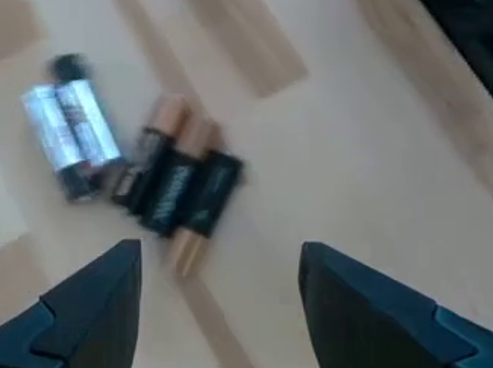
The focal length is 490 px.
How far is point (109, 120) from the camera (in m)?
0.20
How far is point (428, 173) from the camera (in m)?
0.19
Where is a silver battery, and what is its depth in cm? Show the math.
Location: (76, 96)
Edges: (70, 82), (106, 165)
Apparent span = sqrt((106 - 70)^2 + (165 - 82)^2) = 90 px
Physical span ≈ 3.7 cm
Depth = focal length * physical span / apparent span = 490 * 3.7 / 90 = 20.1 cm
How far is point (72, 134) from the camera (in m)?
0.19
